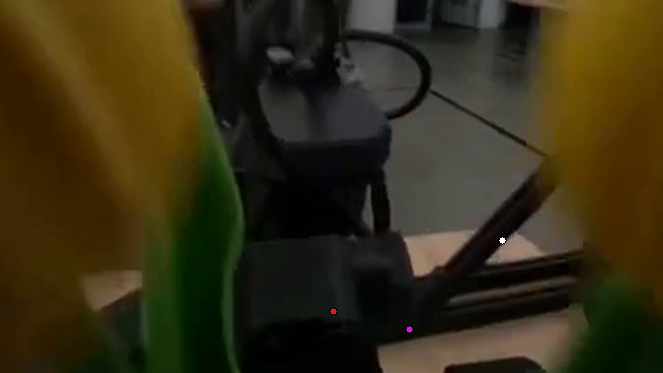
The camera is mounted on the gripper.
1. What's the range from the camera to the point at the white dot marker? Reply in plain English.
51.3 cm or so.
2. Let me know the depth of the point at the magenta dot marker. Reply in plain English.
Roughly 52.6 cm from the viewpoint.
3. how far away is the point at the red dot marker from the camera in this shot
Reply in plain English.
18.9 cm, roughly.
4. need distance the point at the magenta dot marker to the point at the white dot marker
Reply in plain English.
They're about 11.7 cm apart.
